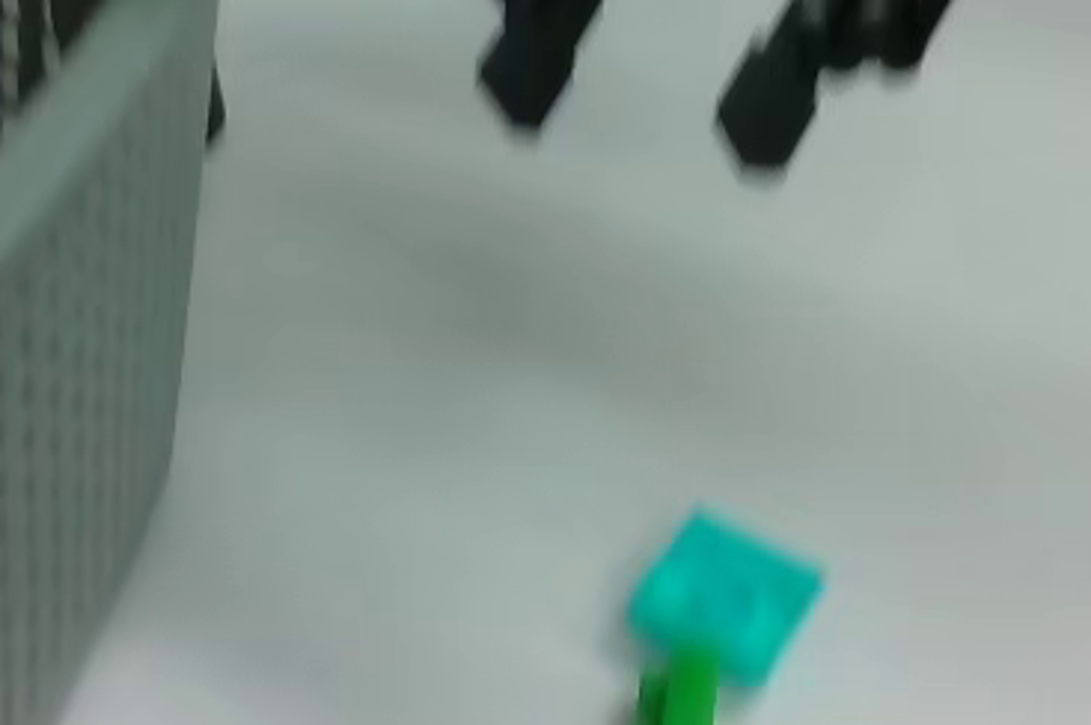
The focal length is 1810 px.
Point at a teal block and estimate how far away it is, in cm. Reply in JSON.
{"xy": [732, 598], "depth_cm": 37.8}
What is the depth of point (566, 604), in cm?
38.4
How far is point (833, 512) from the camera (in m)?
0.415
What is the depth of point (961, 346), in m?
0.468
